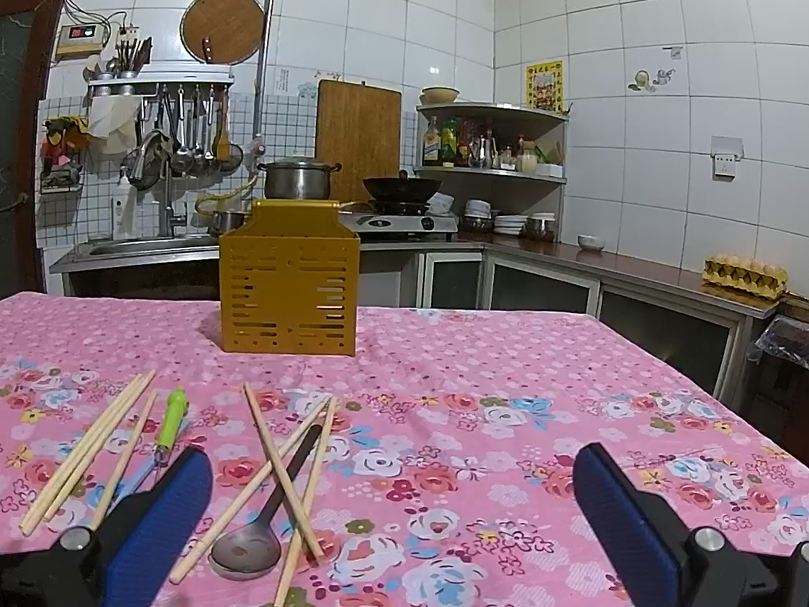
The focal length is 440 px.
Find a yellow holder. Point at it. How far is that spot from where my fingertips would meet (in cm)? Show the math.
Where the fingertips would meet: at (393, 440), depth ≈ 12.9 cm
Yellow holder: at (288, 268), depth ≈ 45.2 cm
Ahead = object depth - fingertip depth = 45.2 - 12.9 = 32.3 cm
Right of the fingertips ≈ -10.8 cm
Down from the fingertips ≈ -9.1 cm
Straight-line distance = √(ahead² + right² + down²) = √(32.3² + (-10.8)² + (-9.1)²) = 35.3 cm
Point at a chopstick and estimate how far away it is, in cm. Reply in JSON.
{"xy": [324, 440], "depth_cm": 30.9}
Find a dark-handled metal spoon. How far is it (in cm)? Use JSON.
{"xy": [245, 552], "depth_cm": 19.7}
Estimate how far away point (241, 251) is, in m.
0.44
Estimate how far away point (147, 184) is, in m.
1.45
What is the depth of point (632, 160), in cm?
161.5
